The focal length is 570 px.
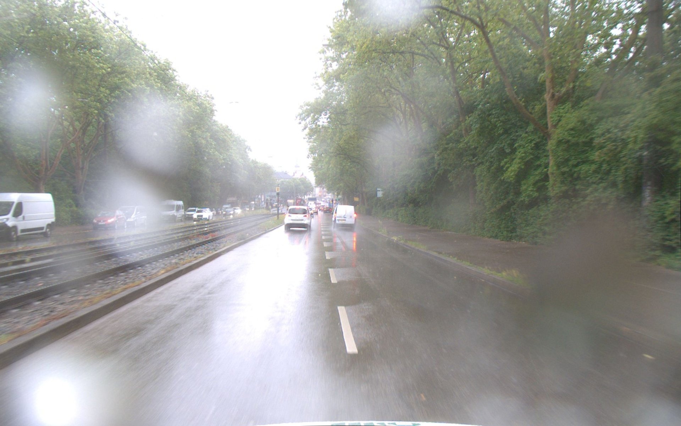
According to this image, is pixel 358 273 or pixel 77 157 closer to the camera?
pixel 358 273

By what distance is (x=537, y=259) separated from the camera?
16.1m

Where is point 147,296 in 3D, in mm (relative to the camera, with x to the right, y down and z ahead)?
(-3432, 1433, 9891)

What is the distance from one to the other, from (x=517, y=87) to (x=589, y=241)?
592 cm

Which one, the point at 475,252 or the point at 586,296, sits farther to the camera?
the point at 475,252

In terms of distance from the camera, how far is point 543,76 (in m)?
19.5

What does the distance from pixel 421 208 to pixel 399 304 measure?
40.2 metres

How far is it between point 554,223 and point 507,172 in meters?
3.00

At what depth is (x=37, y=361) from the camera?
5.82 meters

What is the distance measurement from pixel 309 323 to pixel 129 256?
471 inches

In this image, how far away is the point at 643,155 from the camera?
14.3m

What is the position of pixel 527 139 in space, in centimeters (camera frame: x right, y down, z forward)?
(704, -258, 2224)

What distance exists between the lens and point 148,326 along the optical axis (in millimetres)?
7424

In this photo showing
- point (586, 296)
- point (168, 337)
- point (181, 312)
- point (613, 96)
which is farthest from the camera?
point (613, 96)

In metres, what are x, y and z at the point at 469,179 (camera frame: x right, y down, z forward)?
(6.69, -1.56, 30.95)

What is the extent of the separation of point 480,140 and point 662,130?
11248 millimetres

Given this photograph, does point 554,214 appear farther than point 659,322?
Yes

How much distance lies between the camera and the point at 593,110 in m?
17.6

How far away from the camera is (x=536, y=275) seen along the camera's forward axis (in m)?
12.4

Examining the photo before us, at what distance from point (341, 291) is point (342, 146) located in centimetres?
5744

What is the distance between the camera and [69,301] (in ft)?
29.6

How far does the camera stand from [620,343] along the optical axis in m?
6.73

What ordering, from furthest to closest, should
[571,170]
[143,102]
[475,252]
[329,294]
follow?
[143,102]
[475,252]
[571,170]
[329,294]
